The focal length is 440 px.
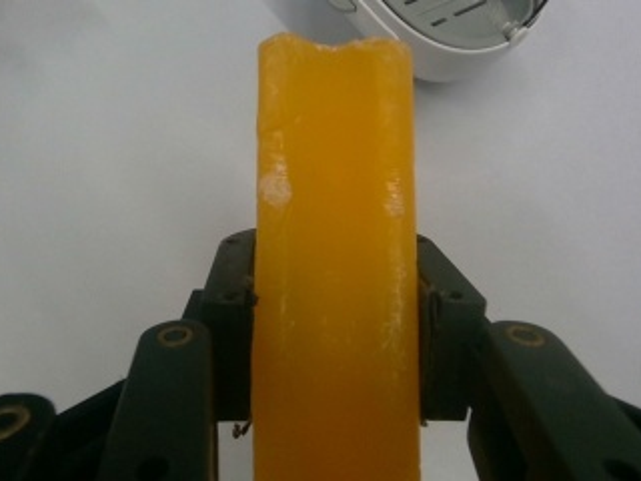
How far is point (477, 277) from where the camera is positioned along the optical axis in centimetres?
21.8

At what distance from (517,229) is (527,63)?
9.5 centimetres

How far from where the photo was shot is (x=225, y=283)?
8.0 centimetres

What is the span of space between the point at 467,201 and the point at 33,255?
0.740 feet

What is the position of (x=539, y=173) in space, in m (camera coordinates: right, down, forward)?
(0.112, -0.034, 0.232)

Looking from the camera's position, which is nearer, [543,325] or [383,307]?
[383,307]

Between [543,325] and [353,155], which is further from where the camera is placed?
[543,325]

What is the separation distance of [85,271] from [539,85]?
26.0 cm

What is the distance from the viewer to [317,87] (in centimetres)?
8.3

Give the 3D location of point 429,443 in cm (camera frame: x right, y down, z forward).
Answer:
(4.9, 9.2, 20.1)

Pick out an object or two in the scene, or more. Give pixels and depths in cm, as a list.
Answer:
- orange soap bar [333,301]: 7.8 cm

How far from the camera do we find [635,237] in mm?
225

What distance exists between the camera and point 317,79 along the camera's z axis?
8.3cm

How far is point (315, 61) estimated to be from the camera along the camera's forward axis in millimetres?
83

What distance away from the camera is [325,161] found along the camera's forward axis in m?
0.081

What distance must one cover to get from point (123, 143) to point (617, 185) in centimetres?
25.9

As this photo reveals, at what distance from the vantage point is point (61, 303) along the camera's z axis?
21.0 centimetres

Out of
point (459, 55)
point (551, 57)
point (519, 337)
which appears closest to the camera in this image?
point (519, 337)
